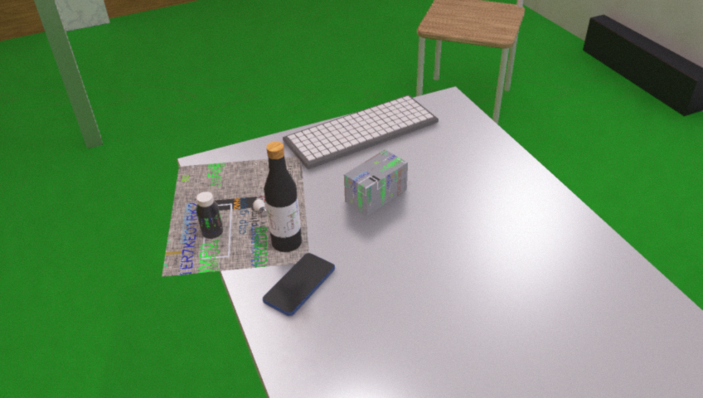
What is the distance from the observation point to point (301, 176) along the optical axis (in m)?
1.430

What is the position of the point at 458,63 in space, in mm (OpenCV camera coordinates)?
(603, -761, 3622)

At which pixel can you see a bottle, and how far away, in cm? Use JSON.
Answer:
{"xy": [209, 215], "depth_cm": 124.6}

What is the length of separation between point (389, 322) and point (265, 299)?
224 millimetres

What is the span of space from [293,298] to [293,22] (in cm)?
320.1

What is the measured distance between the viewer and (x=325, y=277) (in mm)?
1188

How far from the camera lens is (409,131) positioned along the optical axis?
1543 mm

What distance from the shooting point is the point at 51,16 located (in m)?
2.662

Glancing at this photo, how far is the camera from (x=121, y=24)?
13.490ft

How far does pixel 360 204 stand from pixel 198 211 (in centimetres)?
32.2

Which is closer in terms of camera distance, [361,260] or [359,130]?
[361,260]

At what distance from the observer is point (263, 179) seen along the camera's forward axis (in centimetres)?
142.4

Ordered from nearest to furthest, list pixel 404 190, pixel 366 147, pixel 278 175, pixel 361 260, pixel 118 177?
pixel 278 175, pixel 361 260, pixel 404 190, pixel 366 147, pixel 118 177

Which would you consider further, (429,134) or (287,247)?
(429,134)

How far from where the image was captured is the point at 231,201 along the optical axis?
1371mm

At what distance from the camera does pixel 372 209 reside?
1325mm

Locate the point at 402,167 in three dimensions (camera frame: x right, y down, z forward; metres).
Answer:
(0.105, -0.064, 1.332)

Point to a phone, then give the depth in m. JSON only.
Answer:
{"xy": [298, 283], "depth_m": 1.176}

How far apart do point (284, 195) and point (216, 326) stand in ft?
4.033
